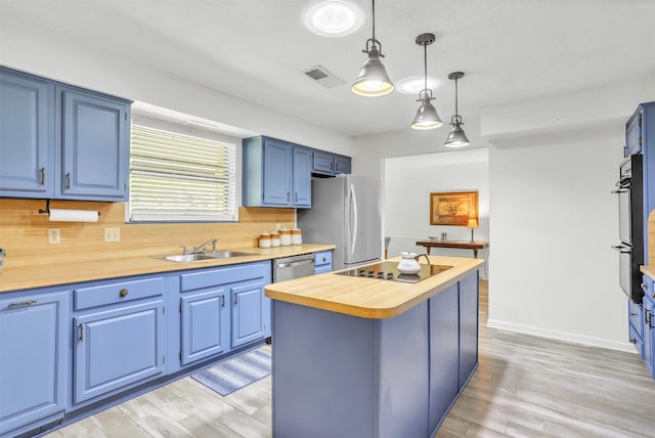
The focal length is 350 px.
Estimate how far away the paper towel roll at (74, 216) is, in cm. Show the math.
Edges: (48, 215), (99, 216)
Physical size ≈ 34.8 cm
Size in the image = √((99 − 48)² + (216 − 215)²) = 51 px
Depth = focal length × physical size / size in the image = 350 × 34.8 / 51 = 238.8 cm
